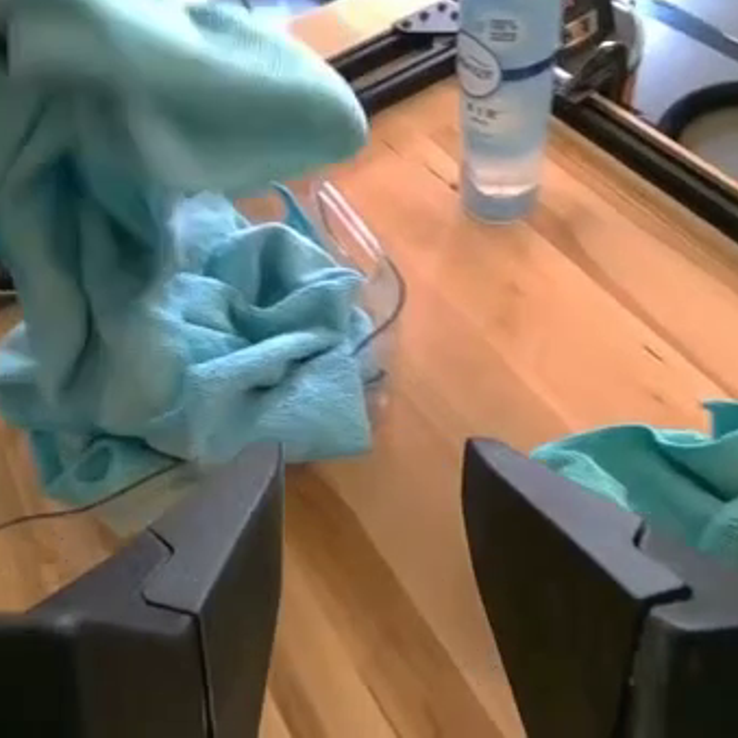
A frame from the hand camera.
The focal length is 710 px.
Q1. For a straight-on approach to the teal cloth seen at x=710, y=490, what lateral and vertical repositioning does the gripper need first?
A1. 17.4 cm to the right / 12.1 cm down

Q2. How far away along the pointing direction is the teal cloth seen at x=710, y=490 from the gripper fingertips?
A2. 18.7 cm

